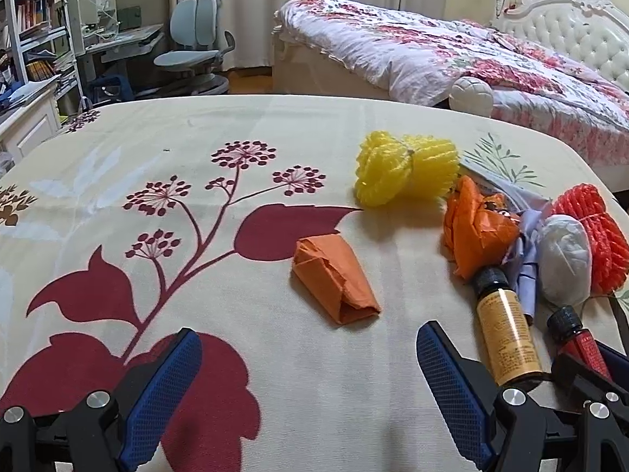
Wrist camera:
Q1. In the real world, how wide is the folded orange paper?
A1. roughly 3.0 cm

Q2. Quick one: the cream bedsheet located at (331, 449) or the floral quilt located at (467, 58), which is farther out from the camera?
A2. the floral quilt

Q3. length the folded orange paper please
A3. roughly 5.0 cm

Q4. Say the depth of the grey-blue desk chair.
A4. roughly 196.1 cm

